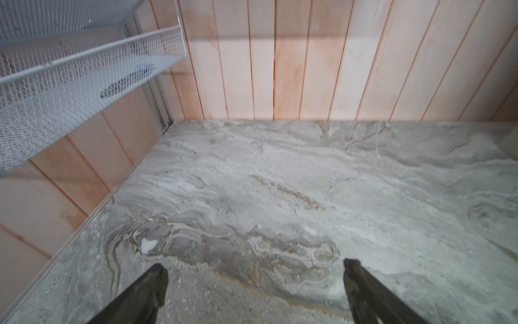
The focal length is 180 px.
How much reach is still needed along the approach axis to get level with the marbled slab at [249, 204]?

148 mm

